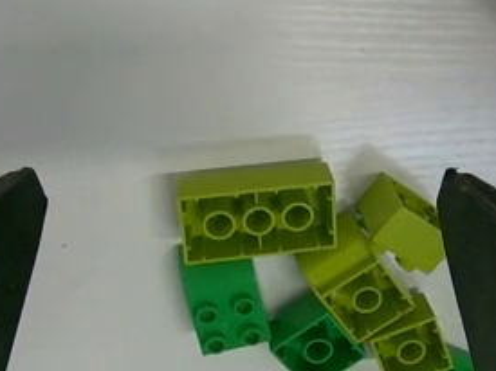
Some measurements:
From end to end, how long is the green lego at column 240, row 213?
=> 64 mm
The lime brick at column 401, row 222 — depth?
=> 284 mm
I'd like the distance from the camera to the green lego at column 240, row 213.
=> 287 mm
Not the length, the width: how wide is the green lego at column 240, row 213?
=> 37 mm
